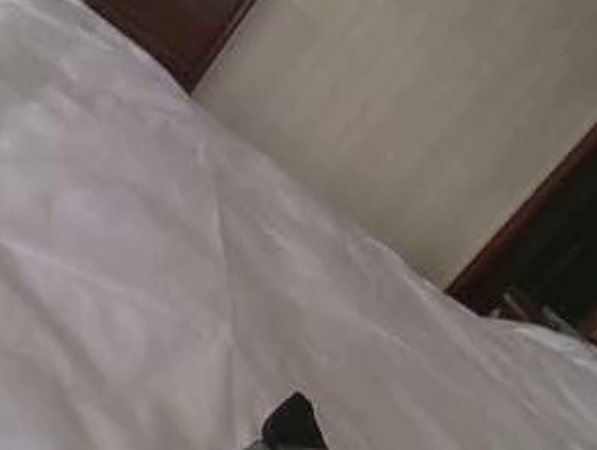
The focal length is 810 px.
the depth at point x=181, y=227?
Roughly 70.1 cm

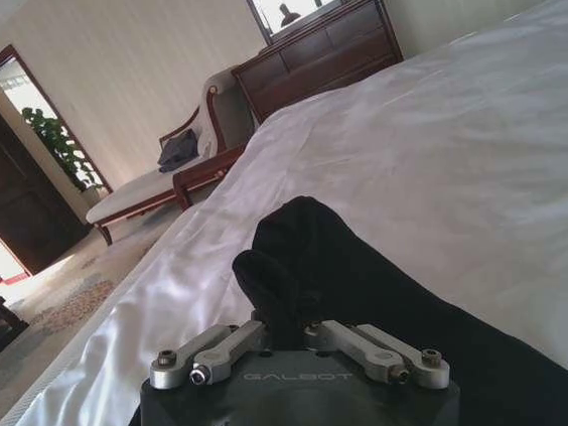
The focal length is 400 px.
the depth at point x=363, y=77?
Roughly 284.8 cm

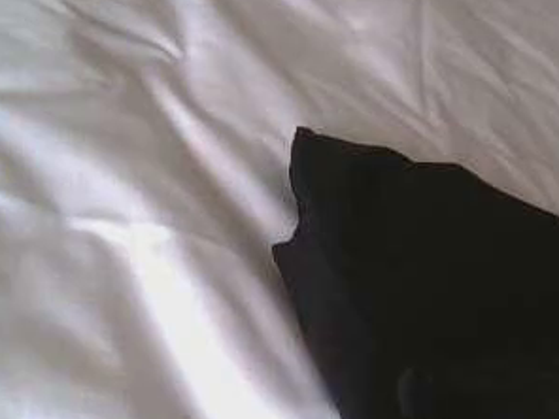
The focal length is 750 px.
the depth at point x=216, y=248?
Roughly 36.0 cm

